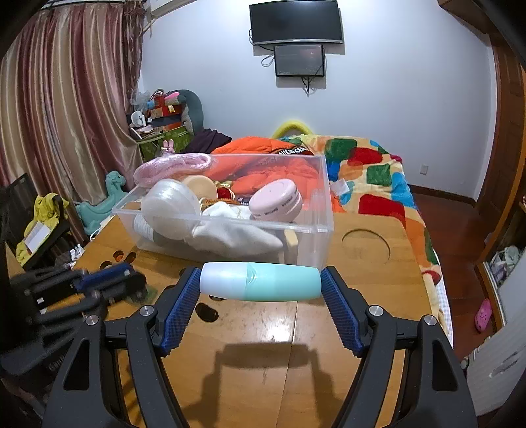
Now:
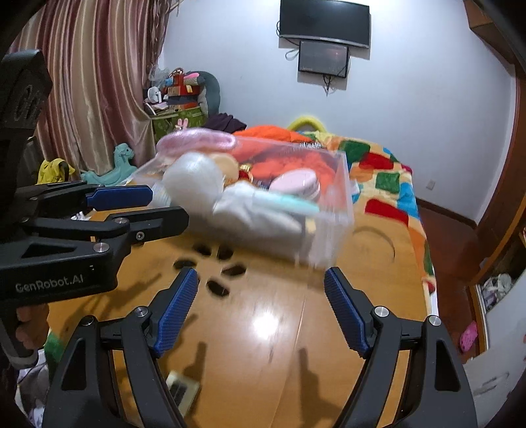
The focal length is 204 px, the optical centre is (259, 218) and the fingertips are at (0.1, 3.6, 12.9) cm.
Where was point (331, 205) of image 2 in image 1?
[315, 212]
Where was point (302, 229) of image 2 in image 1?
[283, 243]
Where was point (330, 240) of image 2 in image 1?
[315, 249]
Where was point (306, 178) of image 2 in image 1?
[284, 190]
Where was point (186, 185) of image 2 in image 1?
[162, 213]
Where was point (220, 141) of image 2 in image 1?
[194, 163]
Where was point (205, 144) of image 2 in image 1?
[178, 168]
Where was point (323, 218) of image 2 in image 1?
[303, 229]
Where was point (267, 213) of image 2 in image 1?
[247, 231]
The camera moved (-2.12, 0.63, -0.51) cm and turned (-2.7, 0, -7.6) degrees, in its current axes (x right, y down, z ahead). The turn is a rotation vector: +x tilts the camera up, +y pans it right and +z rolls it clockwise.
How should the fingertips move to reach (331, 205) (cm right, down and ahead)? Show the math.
Same point in image 1: (315, 212)
Lens distortion: too large to triangulate
Depth: about 27.2 cm
Right of the camera: about 10.2 cm
Down from the camera: about -1.8 cm
From the fingertips = (right, down, depth) - fingertips = (10.2, -1.8, 27.2) - (0.1, 3.6, 12.9) = (10.1, -5.4, 14.3) cm
Would closing now pinch that exact spot? no
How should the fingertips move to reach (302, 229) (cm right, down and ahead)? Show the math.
Same point in image 1: (283, 243)
Lens distortion: small
Without the rotation = (283, 243) rotated by (2.7, 0, 7.6) degrees = (280, 236)
Parallax in x = 280 - 302 = -22 px
Pixels from centre = 280 - 259 = 21 px
Depth = (focal length * move right - pixels from centre * move ahead) / parallax = (204 * (-2.12) - 21 * (-0.51)) / (-22) = (-432.48 - (-10.71)) / (-22) = -421.77 / (-22) = 19.2 cm
Right of the camera = (x - centre x) * depth / focal length = (302 - 259) * 19.2 / 204 = 4.0 cm
Down from the camera = (y - centre y) * depth / focal length = (229 - 218) * 19.2 / 204 = 1.0 cm
From the fingertips = (right, down, depth) - fingertips = (4.0, 1.0, 19.2) - (0.1, 3.6, 12.9) = (3.9, -2.6, 6.3) cm
Would closing now pinch that exact spot? no
